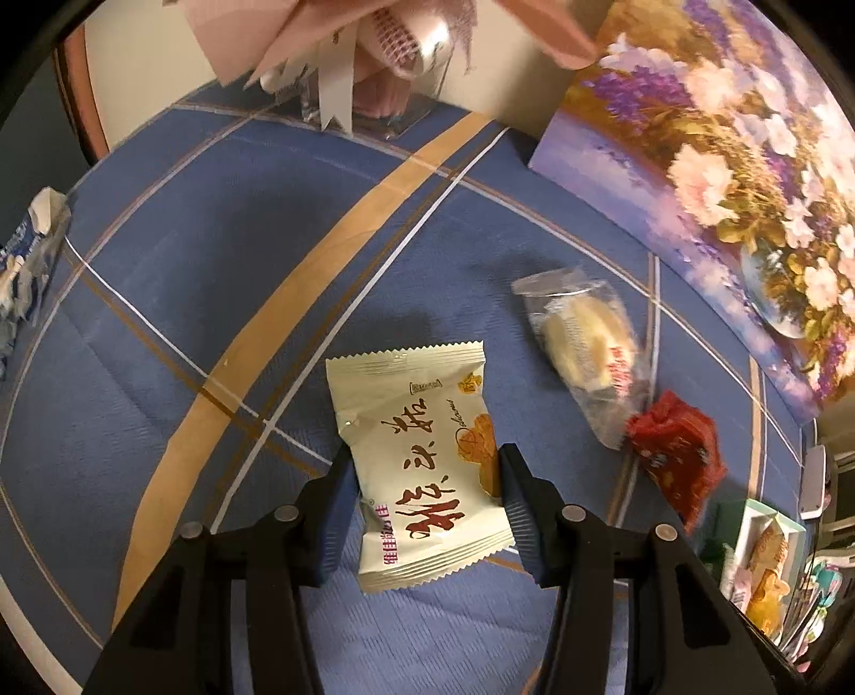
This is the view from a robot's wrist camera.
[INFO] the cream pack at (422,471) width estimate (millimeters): 50
